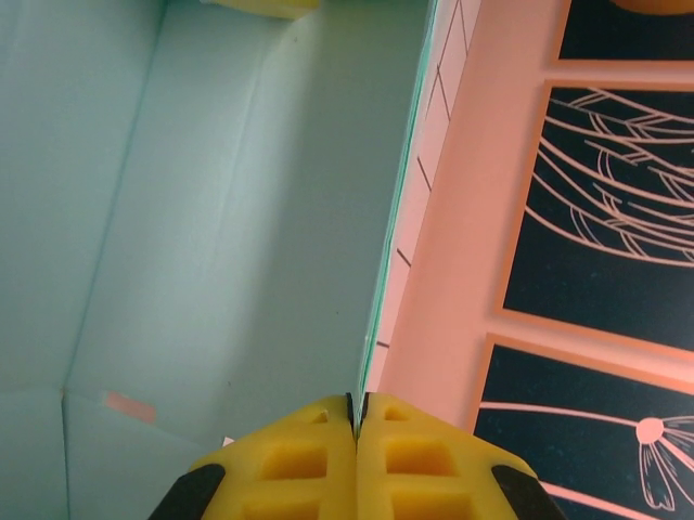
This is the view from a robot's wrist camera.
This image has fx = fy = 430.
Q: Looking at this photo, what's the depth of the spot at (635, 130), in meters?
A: That's 0.516 m.
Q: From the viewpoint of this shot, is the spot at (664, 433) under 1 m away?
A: yes
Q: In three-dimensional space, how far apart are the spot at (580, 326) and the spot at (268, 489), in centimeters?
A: About 50.5 cm apart.
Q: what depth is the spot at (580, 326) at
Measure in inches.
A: The depth is 18.9 in.
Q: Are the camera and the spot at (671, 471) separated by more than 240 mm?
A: yes
